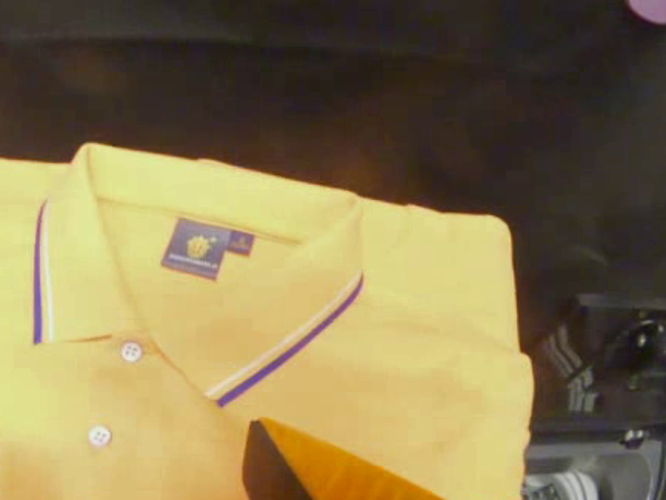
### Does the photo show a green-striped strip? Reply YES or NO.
NO

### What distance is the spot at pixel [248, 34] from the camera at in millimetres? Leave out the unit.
483

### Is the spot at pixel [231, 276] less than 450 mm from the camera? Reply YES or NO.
YES

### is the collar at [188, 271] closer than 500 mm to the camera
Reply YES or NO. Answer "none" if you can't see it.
YES

